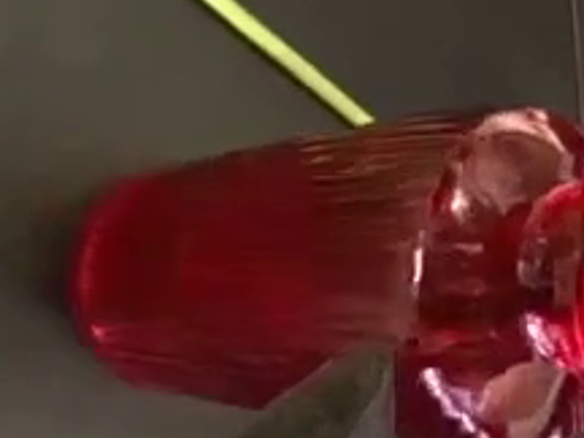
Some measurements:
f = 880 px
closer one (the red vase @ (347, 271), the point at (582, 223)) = the point at (582, 223)
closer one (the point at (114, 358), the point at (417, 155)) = the point at (417, 155)
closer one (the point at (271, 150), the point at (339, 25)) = the point at (271, 150)
